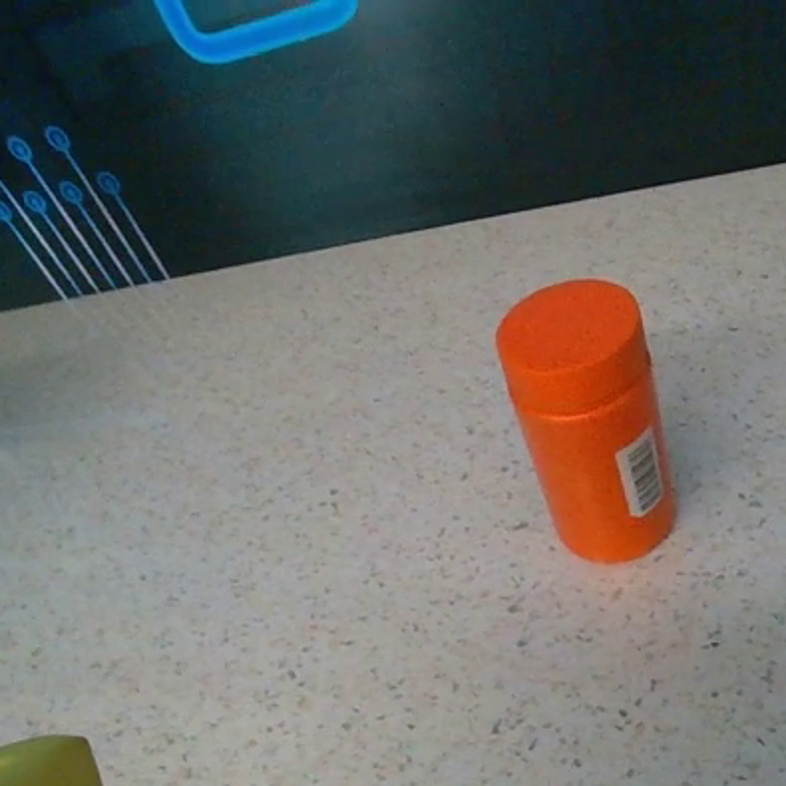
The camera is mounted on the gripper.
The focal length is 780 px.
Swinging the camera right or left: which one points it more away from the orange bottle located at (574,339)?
left
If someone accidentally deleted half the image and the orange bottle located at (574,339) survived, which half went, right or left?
left
